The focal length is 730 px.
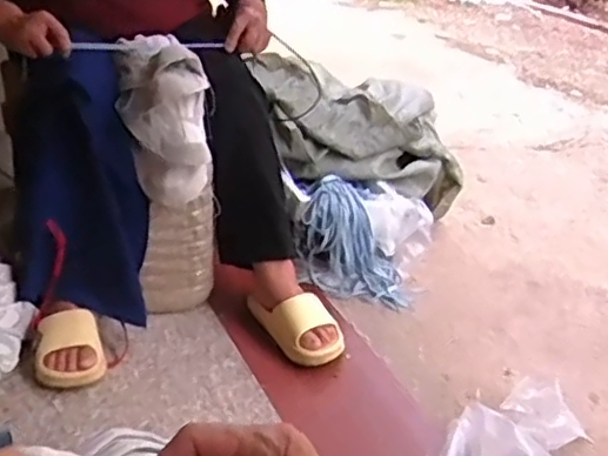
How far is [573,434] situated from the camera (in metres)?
1.12

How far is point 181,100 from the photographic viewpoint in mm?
1171

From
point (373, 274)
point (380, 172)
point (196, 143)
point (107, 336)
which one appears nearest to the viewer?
point (196, 143)

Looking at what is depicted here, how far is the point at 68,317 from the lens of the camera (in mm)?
1209

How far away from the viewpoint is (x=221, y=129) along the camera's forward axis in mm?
1241

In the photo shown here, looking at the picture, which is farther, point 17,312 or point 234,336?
point 234,336

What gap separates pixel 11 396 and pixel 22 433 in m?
0.09

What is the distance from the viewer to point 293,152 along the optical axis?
1525mm

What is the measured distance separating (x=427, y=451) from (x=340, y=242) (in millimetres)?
470

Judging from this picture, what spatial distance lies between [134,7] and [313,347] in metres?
0.68

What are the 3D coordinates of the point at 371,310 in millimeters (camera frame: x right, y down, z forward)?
(128, 158, 1373)

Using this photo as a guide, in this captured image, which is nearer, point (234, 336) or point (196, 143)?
point (196, 143)

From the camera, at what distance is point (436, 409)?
1.15 m

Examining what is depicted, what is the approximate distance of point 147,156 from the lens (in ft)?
3.83

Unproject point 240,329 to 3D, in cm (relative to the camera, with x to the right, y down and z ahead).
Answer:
(-11.1, 17.9, 128.5)

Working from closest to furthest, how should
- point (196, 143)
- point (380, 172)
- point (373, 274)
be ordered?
point (196, 143), point (373, 274), point (380, 172)

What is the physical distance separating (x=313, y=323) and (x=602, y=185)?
4.621ft

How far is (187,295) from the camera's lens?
1.33m

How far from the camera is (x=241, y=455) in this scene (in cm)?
34.4

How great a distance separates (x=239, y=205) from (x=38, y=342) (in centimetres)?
39.4

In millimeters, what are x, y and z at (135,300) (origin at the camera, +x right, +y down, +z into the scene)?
(-277, 120, 1221)

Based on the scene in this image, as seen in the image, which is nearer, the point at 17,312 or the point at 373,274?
the point at 17,312

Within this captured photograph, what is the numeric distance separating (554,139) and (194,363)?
1.71 meters
